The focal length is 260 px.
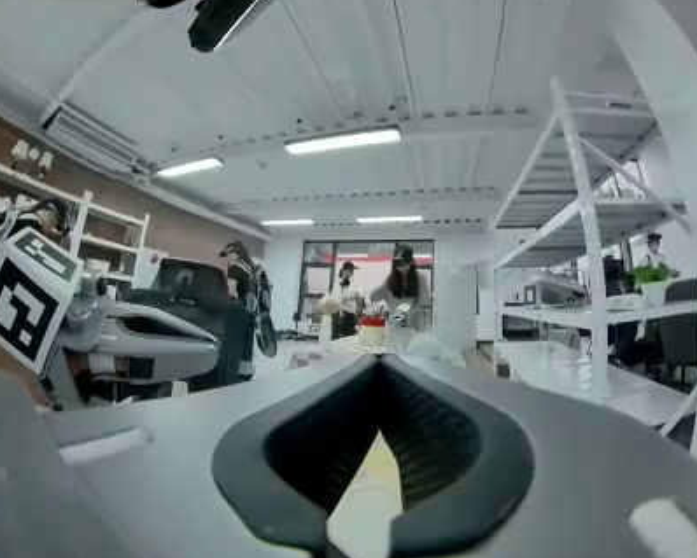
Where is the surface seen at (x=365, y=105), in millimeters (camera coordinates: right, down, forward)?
(130, -1681, 2229)

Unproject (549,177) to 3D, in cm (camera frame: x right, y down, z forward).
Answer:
(128.3, -60.8, 132.1)

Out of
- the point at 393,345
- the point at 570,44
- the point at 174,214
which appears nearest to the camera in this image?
the point at 393,345

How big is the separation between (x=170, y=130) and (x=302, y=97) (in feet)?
6.443

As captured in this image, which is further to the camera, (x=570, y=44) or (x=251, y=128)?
(x=251, y=128)

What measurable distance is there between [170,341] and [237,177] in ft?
15.169

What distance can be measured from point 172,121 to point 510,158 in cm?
434.7

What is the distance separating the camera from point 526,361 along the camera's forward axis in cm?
178.1

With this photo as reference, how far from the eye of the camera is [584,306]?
1.375 m

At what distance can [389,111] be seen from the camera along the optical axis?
2275mm

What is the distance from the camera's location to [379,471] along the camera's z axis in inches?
21.06

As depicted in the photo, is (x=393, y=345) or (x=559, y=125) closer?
(x=393, y=345)

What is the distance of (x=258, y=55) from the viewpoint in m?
1.667

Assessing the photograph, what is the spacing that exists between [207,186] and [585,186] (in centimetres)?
541.7

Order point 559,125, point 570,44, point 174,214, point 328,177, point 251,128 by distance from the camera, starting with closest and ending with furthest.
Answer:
1. point 559,125
2. point 570,44
3. point 251,128
4. point 328,177
5. point 174,214

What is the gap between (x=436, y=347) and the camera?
53.8 cm

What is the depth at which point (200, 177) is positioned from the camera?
4.186 meters

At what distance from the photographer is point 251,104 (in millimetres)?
2303

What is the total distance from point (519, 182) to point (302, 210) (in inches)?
163.50

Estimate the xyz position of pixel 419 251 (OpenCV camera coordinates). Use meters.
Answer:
(1.518, -0.575, 5.535)

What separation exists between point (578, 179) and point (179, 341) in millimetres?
1148

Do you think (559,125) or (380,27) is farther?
(380,27)

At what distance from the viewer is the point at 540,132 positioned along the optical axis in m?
1.935
